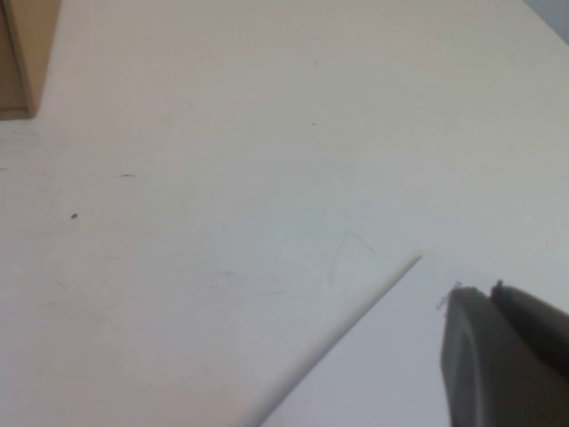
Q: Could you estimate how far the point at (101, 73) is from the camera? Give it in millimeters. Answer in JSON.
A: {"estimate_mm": 435}
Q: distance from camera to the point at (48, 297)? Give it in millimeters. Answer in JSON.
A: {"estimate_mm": 268}
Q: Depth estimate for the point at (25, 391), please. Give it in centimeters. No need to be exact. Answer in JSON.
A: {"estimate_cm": 23}
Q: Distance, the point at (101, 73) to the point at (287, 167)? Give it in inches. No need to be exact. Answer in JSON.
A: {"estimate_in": 7}
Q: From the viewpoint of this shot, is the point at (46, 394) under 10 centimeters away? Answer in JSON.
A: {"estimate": false}
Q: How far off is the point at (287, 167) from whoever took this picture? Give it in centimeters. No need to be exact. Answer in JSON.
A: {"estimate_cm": 36}
